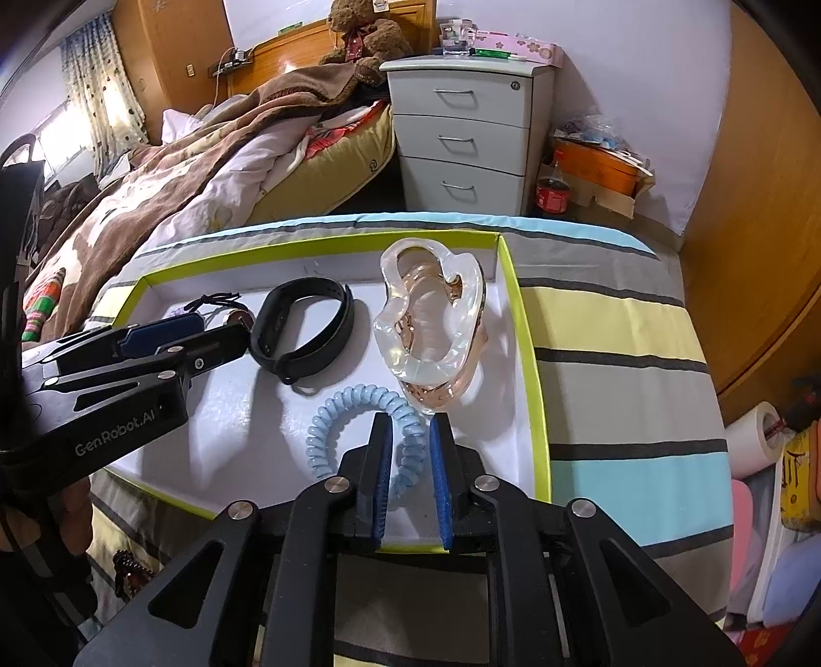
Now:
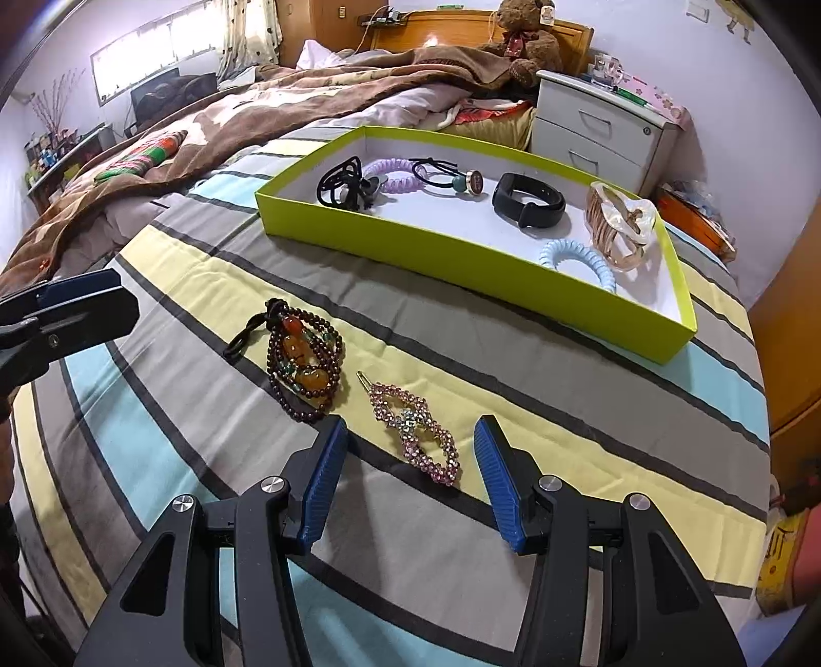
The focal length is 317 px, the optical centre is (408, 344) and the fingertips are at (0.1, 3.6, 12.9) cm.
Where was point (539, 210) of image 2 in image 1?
[299, 355]
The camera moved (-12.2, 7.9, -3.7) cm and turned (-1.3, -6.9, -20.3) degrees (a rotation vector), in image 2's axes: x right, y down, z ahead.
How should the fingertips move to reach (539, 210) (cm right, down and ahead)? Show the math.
Same point in image 1: (299, 355)
Lens distortion: too large to triangulate
Depth ≈ 18.9 cm
Right of the camera ≈ 8.9 cm
Down from the camera ≈ -9.2 cm
From the fingertips = (right, down, depth) − fingertips = (8.9, -9.2, 18.9) − (0.1, 3.6, 12.9) = (8.8, -12.8, 6.0) cm
Between the fingers? no
